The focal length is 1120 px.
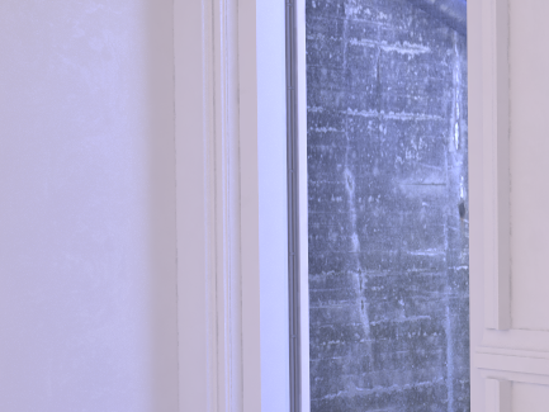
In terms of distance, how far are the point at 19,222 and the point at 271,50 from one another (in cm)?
100

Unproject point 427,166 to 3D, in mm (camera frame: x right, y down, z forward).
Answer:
(525, -134, 3983)

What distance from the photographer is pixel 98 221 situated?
371 cm

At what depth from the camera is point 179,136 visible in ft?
12.9

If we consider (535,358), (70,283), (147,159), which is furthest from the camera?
(147,159)

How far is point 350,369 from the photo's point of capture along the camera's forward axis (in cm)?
388

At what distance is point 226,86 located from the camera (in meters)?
3.73

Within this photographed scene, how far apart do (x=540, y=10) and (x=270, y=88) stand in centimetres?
110

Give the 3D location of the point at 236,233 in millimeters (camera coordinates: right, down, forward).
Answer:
(-127, 93, 3741)

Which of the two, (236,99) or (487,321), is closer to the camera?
(487,321)

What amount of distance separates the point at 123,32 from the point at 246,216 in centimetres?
75

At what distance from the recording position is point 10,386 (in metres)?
3.46

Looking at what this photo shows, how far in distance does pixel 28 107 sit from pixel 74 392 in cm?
94

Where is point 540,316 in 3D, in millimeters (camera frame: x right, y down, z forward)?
(652, 274, 2859)

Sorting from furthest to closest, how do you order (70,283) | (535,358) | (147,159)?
(147,159) > (70,283) > (535,358)

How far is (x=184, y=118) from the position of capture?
3900 mm

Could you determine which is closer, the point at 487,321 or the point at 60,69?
the point at 487,321

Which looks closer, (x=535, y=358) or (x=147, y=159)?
(x=535, y=358)

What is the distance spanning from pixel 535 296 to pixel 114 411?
1.53 meters

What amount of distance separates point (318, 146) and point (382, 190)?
273mm

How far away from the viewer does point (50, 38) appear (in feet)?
11.8

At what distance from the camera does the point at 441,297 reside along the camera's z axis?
399 centimetres

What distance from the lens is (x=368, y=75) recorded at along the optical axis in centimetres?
392
